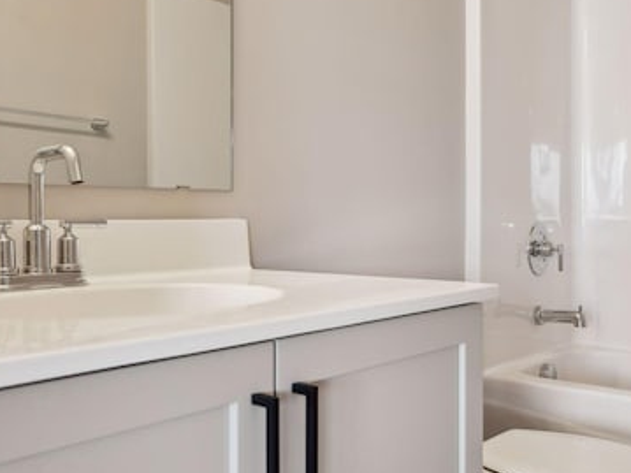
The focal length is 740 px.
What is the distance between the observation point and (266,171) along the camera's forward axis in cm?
156

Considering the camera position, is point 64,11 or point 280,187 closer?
point 64,11

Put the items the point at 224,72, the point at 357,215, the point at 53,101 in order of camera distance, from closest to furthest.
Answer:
the point at 53,101 < the point at 224,72 < the point at 357,215

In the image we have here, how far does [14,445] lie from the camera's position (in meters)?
0.59

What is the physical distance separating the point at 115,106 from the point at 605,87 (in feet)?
6.33

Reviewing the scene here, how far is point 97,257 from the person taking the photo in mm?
1242

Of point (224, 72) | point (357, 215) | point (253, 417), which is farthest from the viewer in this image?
point (357, 215)

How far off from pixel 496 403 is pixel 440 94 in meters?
0.85

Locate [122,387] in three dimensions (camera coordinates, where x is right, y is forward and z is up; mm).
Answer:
(-168, 655, -131)

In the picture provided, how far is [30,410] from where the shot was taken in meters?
0.59

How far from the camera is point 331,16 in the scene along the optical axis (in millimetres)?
1685

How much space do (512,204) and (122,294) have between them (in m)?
1.39

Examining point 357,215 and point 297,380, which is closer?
point 297,380

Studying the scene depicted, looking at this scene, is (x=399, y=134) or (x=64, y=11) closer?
(x=64, y=11)

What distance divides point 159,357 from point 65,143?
66 centimetres

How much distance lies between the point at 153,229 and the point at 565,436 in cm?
104

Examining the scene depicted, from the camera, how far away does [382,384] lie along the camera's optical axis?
948 mm

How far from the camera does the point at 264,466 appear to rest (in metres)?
0.78

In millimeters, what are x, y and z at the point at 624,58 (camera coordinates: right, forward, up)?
(1095, 2543, 628)

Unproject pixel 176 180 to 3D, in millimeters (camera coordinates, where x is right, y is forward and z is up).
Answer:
(-259, 1386, 106)

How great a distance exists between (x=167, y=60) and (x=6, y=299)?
558 millimetres

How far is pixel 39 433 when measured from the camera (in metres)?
0.60

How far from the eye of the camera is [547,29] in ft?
8.00
